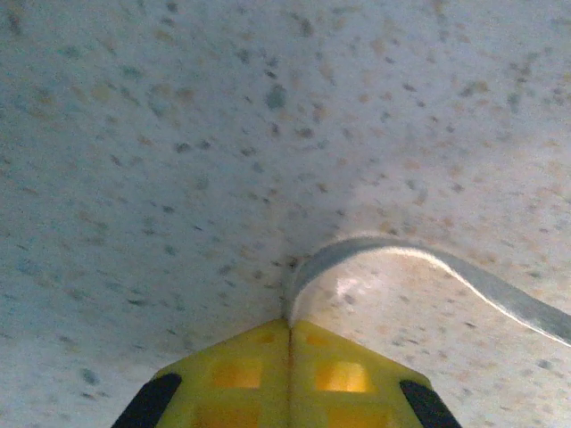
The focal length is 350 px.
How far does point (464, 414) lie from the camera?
115 mm

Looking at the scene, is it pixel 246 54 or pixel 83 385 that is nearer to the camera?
pixel 246 54

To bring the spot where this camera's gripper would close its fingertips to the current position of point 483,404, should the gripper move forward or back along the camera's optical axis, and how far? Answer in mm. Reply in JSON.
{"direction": "forward", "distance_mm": 21}

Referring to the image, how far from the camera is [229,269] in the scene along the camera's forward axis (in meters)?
0.085

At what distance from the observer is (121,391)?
94 mm

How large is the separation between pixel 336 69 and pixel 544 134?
0.054 meters

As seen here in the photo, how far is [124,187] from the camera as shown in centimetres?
7.5

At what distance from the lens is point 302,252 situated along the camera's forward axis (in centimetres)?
8.6

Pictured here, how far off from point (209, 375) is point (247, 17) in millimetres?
69

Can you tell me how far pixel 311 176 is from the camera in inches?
3.11

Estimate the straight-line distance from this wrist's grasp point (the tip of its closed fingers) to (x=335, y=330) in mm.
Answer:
13

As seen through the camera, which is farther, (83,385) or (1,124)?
(83,385)

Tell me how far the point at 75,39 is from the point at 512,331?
0.438ft

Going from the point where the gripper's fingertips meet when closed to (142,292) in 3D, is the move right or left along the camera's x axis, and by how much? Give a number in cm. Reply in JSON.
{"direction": "left", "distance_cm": 3.6}

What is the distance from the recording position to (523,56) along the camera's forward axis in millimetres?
75

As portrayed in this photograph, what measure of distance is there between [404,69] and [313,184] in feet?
0.102

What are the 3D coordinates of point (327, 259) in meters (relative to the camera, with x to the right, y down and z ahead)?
(0.010, 0.011, 0.086)

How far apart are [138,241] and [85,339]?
0.103 ft

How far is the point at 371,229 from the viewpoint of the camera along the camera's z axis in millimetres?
86

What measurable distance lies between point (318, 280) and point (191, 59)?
2.30 inches

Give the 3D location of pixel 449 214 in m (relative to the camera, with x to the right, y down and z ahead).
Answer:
(0.041, 0.000, 0.087)

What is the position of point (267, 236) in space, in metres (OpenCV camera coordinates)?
(-0.004, 0.006, 0.083)

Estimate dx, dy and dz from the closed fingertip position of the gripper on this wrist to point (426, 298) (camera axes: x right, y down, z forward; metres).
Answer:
(0.038, -0.011, 0.002)

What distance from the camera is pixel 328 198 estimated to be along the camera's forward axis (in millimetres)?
81
